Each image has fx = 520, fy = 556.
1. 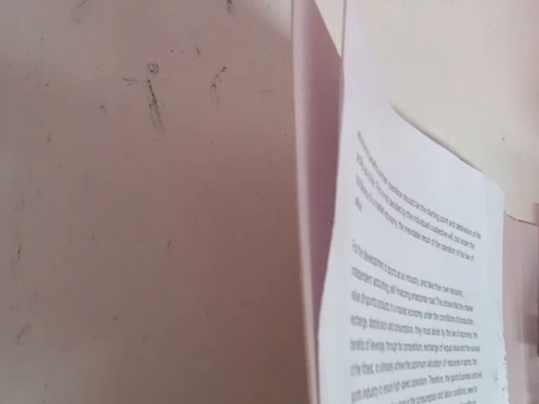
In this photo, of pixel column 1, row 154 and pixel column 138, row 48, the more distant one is pixel column 138, row 48.
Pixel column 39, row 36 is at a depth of 163 millimetres.
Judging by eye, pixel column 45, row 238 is 156 millimetres from the camera.
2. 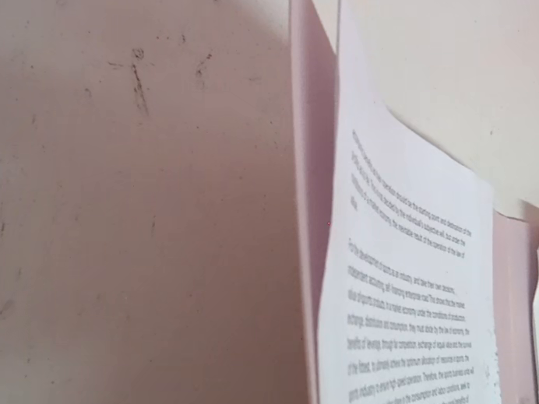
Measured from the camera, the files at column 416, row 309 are 204 millimetres away.
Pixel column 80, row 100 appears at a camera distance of 173 millimetres.
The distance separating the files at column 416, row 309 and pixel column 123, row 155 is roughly 123 millimetres.
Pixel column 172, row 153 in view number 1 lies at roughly 183 millimetres from the camera.
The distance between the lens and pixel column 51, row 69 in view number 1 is 164 millimetres.
